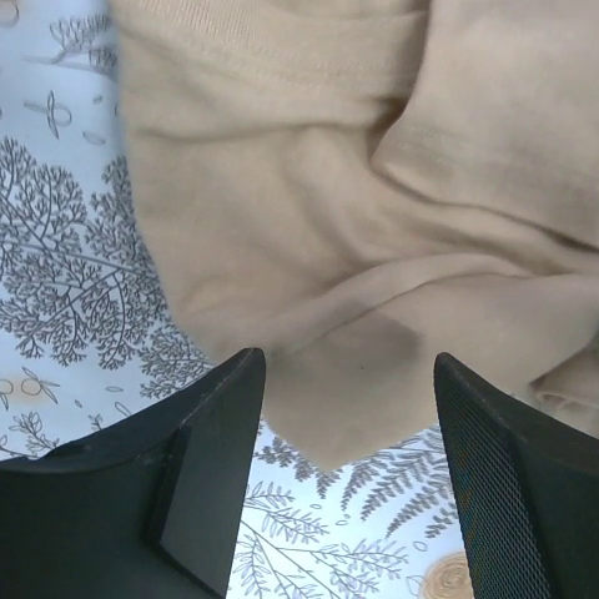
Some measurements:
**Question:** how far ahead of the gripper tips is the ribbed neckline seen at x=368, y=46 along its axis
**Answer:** 8.0 centimetres.

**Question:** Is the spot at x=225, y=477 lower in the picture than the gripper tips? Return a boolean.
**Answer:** True.

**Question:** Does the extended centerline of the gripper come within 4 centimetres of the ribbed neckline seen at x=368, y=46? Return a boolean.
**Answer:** False

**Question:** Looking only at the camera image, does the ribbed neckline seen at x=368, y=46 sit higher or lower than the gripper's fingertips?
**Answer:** Higher.

